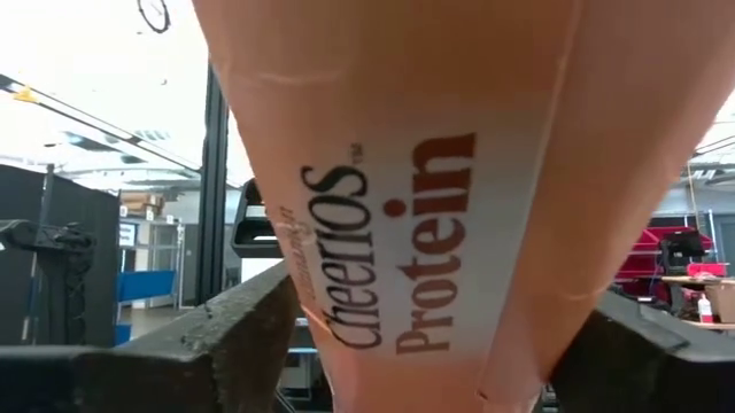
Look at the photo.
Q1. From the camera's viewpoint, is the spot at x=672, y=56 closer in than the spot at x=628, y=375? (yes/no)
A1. Yes

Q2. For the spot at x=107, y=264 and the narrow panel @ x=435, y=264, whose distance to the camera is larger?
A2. The spot at x=107, y=264

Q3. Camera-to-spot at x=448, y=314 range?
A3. 67mm

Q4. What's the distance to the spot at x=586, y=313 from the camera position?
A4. 68mm

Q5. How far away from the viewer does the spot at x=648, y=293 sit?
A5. 3286mm

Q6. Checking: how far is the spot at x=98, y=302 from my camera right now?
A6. 2591mm

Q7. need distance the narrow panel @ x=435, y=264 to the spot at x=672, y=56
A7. 40mm

